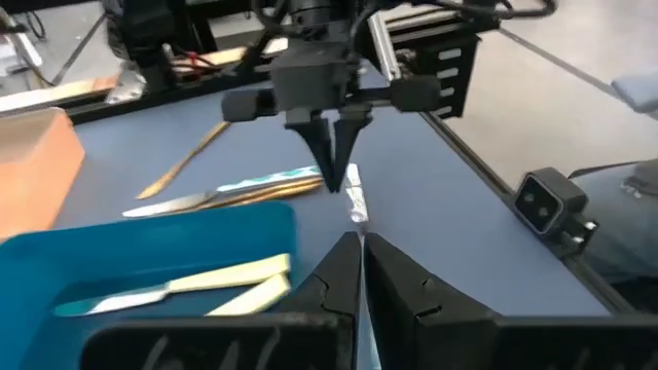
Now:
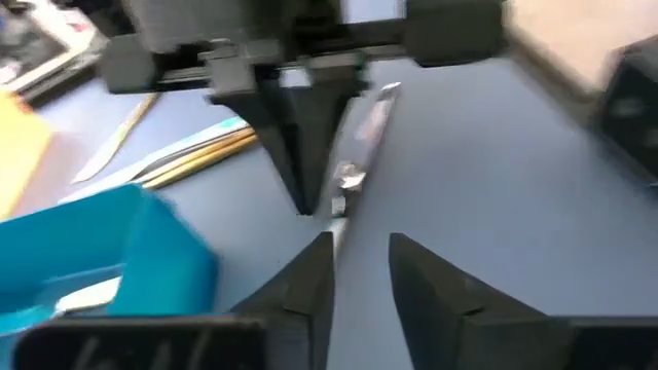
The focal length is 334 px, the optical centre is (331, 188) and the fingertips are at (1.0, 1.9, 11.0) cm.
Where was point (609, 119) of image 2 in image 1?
[519, 201]
